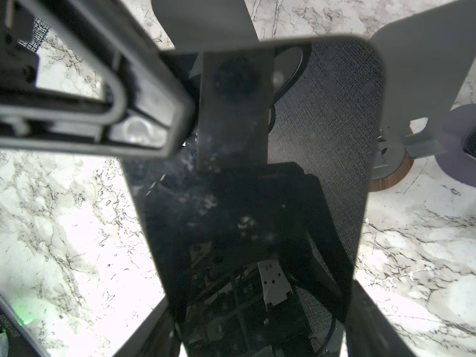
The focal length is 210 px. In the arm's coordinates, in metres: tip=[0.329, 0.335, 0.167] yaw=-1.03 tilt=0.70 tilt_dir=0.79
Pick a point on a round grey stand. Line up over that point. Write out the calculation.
Round grey stand: pixel (466, 117)
Spot straight below the gripper: (251, 297)
Gap right in the image ≈ 0.204 m
Gap up in the image ≈ 0.133 m
Image right, in the arm's axes = (cos(yaw), sin(yaw)) = (cos(-1.03), sin(-1.03)) = (0.515, -0.857)
Image up, in the arm's axes = (-sin(yaw), cos(yaw)) = (0.857, 0.515)
Move = gap right · image right + gap up · image up = 0.204 · (0.515, -0.857) + 0.133 · (0.857, 0.515) = (0.219, -0.106) m
Target = tip + move = (0.329, 0.335) + (0.219, -0.106) = (0.548, 0.229) m
Length of the move = √(0.219² + (-0.106)²) = 0.243 m
Lined up to begin with (within 0.02 m)? 0.243 ≥ 0.02, so no
